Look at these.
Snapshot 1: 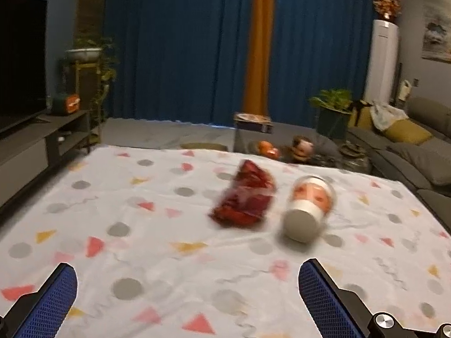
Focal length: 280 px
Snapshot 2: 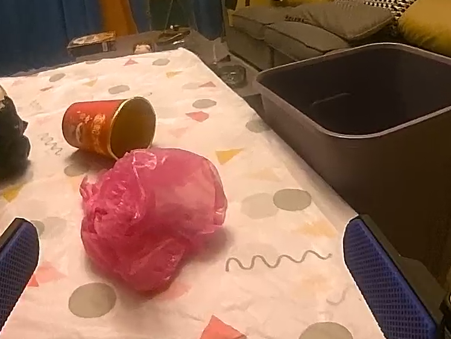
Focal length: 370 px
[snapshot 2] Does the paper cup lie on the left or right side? Left
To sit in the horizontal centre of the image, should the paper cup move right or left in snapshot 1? Left
